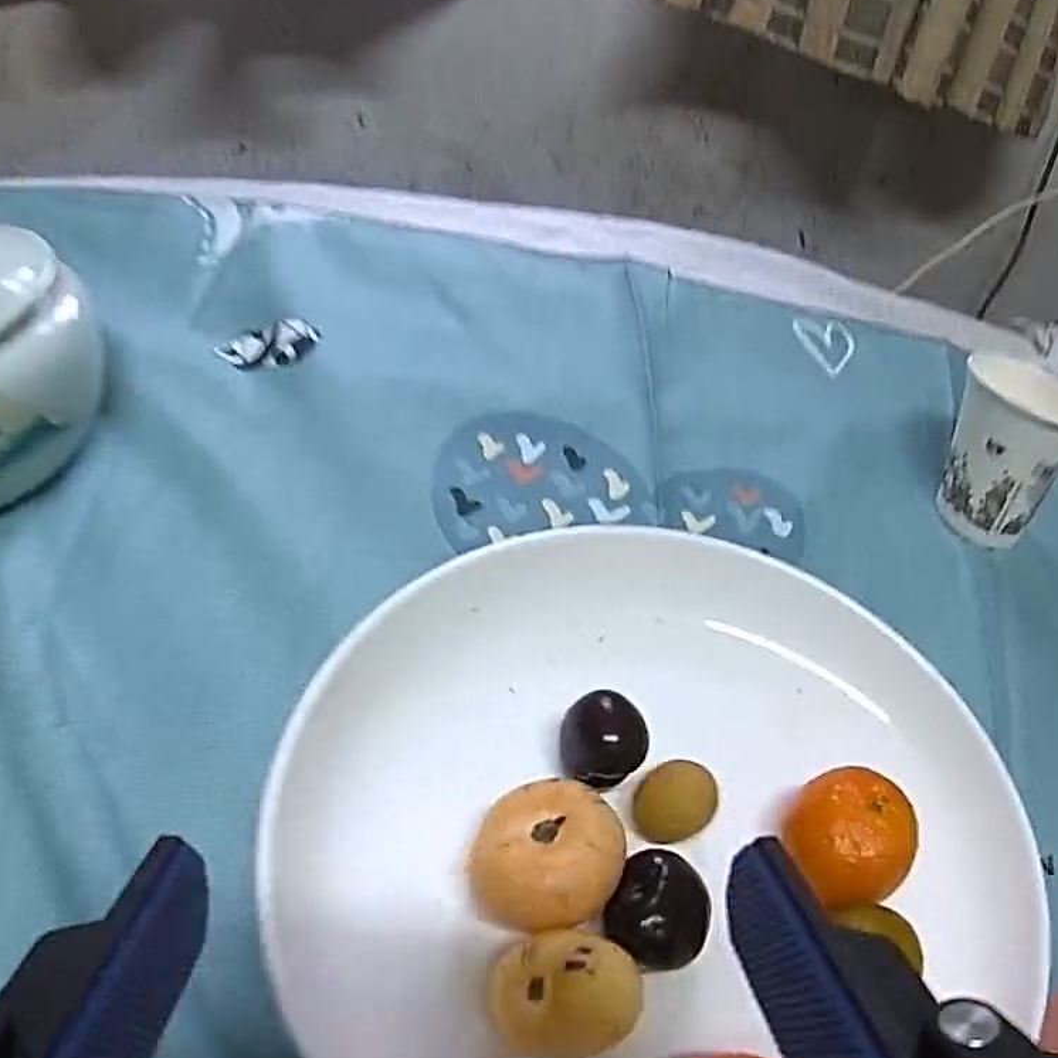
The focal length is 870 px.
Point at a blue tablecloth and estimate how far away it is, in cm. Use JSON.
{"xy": [12, 712], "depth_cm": 25.9}
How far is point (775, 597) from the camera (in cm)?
31.3
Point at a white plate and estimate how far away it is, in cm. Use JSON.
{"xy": [409, 655], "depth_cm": 27.9}
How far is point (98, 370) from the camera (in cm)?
33.7
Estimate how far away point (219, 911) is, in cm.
23.8
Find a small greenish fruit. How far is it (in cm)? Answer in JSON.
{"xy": [674, 800], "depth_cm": 25.5}
